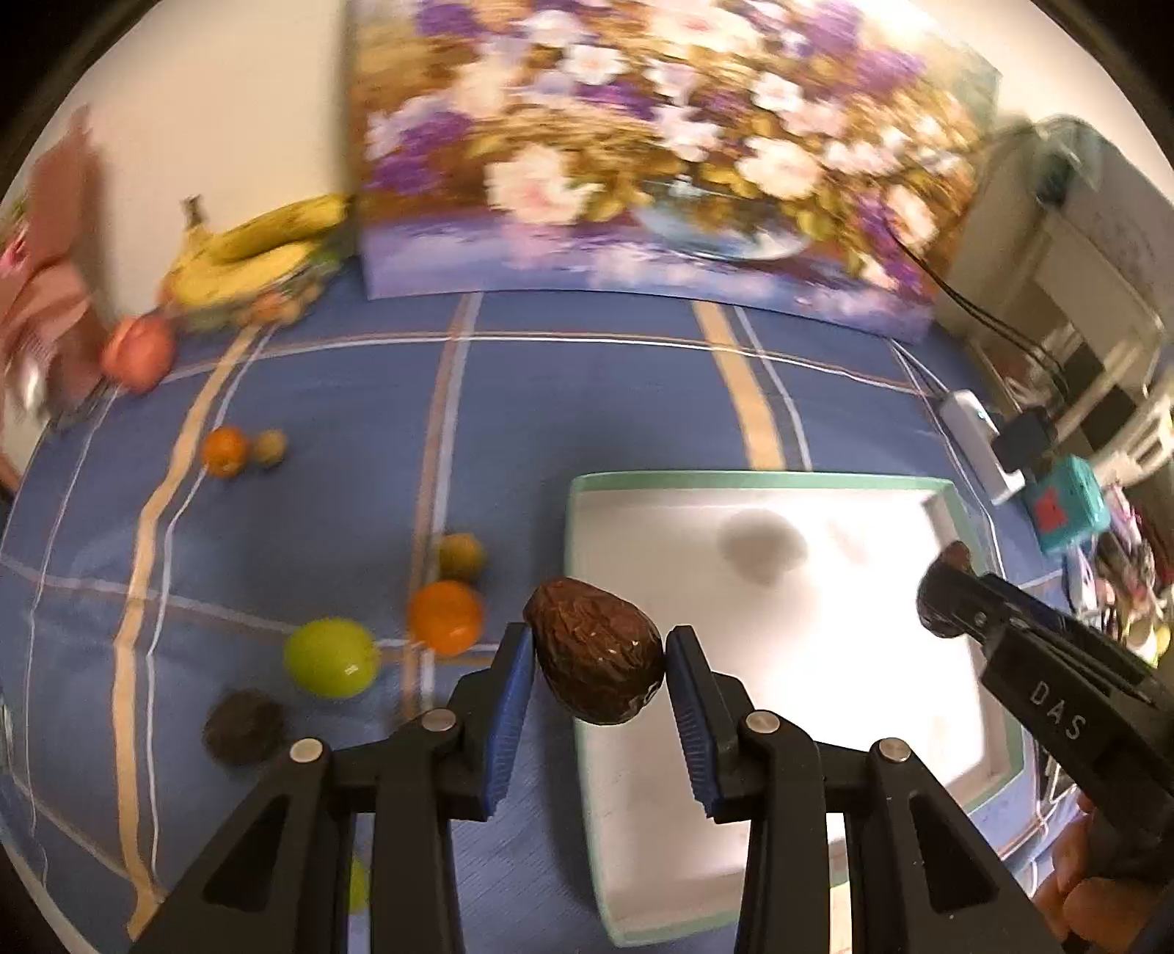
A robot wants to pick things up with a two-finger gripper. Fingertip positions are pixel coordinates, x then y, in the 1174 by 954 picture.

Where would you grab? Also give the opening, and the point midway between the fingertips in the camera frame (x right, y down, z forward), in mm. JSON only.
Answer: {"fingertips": [[395, 593], [508, 657]], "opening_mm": 67, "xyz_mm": [-71, 53, 208]}

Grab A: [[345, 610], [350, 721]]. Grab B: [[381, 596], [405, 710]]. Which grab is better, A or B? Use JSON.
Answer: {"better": "A", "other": "slips"}

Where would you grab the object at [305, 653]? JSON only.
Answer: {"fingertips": [[332, 610], [353, 721]]}

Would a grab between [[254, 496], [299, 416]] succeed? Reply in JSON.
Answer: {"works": true}

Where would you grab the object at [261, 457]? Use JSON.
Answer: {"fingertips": [[249, 476], [298, 432]]}

